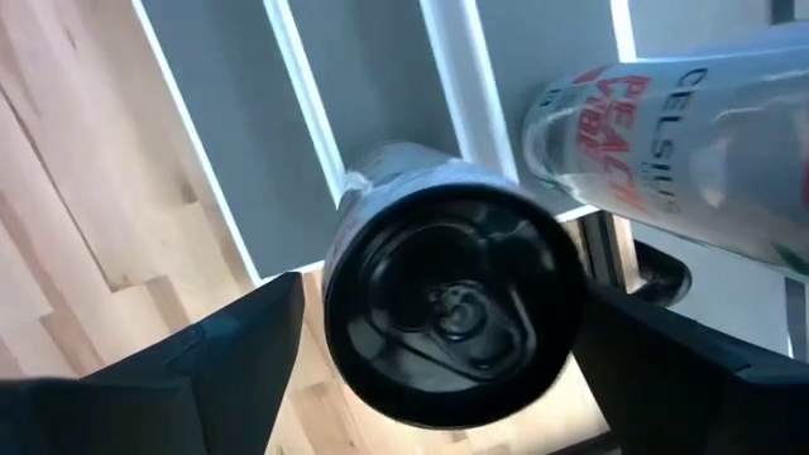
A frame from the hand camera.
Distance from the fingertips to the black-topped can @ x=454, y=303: 2 cm.
